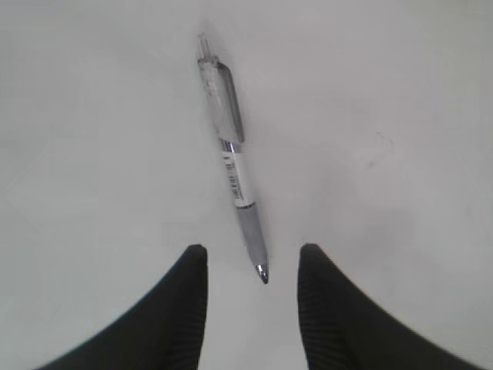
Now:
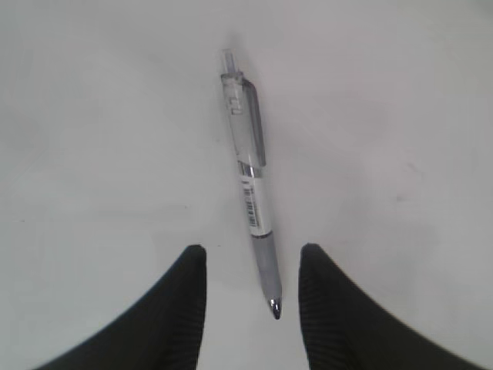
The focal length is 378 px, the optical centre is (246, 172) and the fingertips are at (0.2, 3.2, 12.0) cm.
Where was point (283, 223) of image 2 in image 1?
[268, 201]
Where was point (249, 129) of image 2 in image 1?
[226, 107]
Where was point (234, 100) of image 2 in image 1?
[211, 82]
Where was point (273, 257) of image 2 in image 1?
[258, 226]
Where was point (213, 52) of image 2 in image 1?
[191, 45]
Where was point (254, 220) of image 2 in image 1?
[237, 192]
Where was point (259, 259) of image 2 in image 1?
[245, 228]
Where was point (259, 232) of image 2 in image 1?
[243, 203]
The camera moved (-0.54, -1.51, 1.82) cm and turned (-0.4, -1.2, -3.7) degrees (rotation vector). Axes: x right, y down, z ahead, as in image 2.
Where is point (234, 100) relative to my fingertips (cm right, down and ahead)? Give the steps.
Same point in image 1: (211, 82)
Lens distortion: small
Corrected for the turn = (211, 82) rotated by (0.4, 1.2, 3.7) degrees = (225, 78)
Disparity in y = 78 - 100 = -22 px
Pixels from centre = 78 - 172 = -94 px
Depth = (focal length * move down - pixels from centre * move ahead) / disparity = (378 * (-1.51) - (-94) * 1.82) / (-22) = (-570.78 - (-171.08)) / (-22) = -399.7 / (-22) = 18.2 cm
Right of the camera = (x - centre x) * depth / focal length = (234 - 246) * 18.2 / 378 = -0.6 cm
Down from the camera = (y - centre y) * depth / focal length = (100 - 172) * 18.2 / 378 = -3.5 cm
From the fingertips = (right, down, depth) - fingertips = (-0.6, -3.5, 18.2) - (0.2, 3.2, 12.0) = (-0.8, -6.7, 6.2) cm
Would closing now pinch that exact spot? no
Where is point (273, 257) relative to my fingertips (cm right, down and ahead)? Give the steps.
Same point in image 1: (258, 226)
Lens distortion: small
Corrected for the turn = (258, 226) rotated by (0.4, 1.2, 3.7) degrees = (262, 224)
Disparity in y = 224 - 257 = -33 px
Pixels from centre = 224 - 172 = 52 px
Depth = (focal length * move down - pixels from centre * move ahead) / disparity = (378 * (-1.51) - 52 * 1.82) / (-33) = (-570.78 - 94.64) / (-33) = -665.42 / (-33) = 20.2 cm
Right of the camera = (x - centre x) * depth / focal length = (273 - 246) * 20.2 / 378 = 1.4 cm
Down from the camera = (y - centre y) * depth / focal length = (257 - 172) * 20.2 / 378 = 4.5 cm
From the fingertips = (right, down, depth) - fingertips = (1.4, 4.5, 20.2) - (0.2, 3.2, 12.0) = (1.2, 1.3, 8.2) cm
Would closing now pinch that exact spot? no
